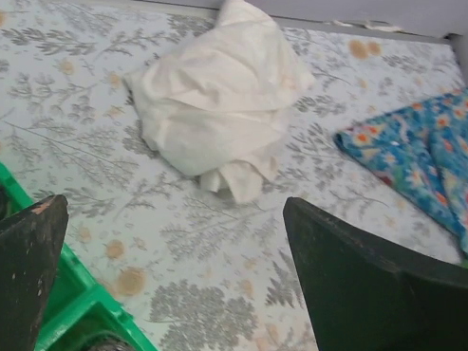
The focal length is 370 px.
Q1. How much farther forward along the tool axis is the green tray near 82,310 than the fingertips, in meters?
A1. Approximately 0.017 m.

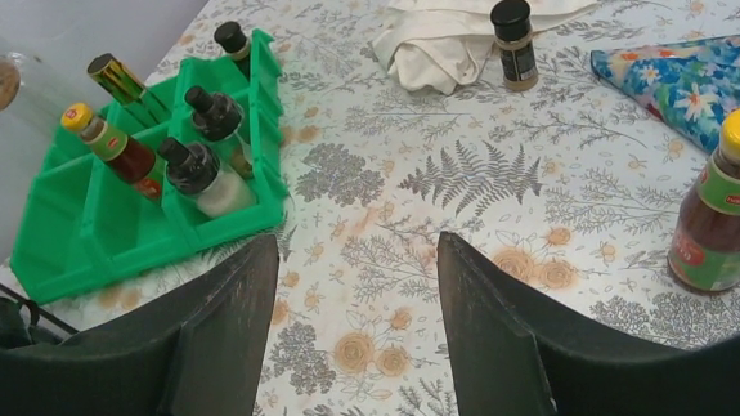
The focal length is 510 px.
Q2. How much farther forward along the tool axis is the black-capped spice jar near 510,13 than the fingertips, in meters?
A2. Approximately 0.389 m.

